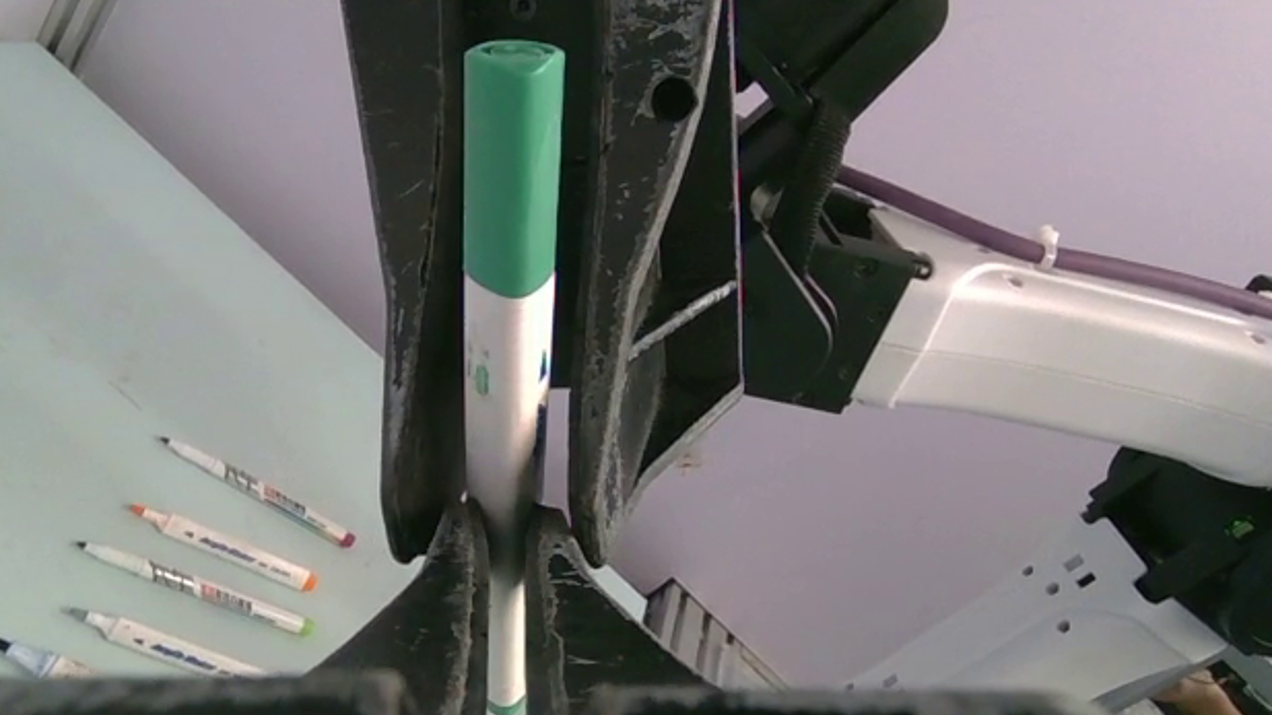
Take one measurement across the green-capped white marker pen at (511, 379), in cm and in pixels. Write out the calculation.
True size ≈ 1.2 cm
Edges: (466, 379), (549, 379)
Size in the image = 549 − 466 = 83 px
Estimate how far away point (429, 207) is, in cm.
15.6
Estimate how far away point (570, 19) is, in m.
0.168
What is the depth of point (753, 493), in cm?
77.7
